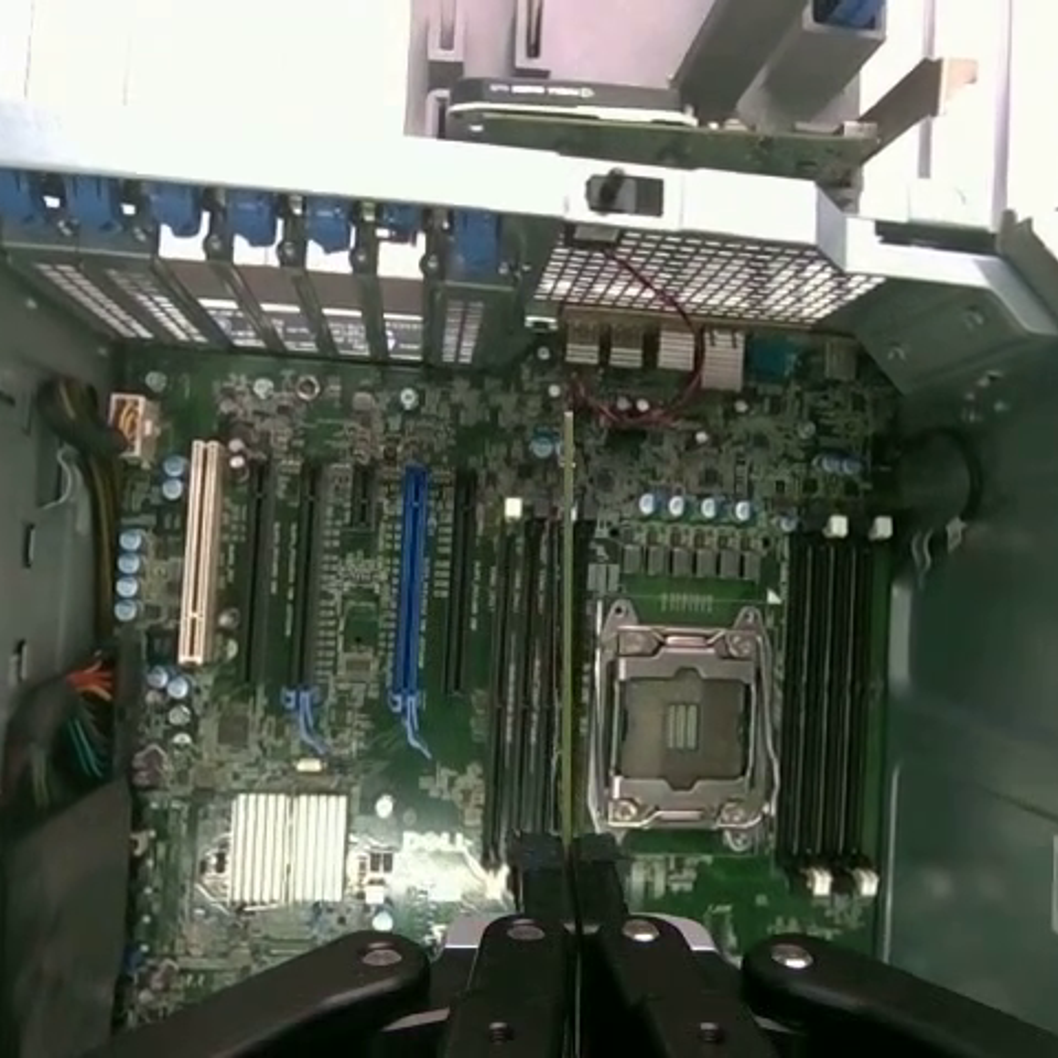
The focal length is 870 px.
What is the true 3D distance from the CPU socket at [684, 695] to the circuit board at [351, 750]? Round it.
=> approx. 14 cm
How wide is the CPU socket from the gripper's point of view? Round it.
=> approx. 8 cm
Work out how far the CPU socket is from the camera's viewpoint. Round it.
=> approx. 36 cm
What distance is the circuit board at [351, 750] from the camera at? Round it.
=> approx. 34 cm
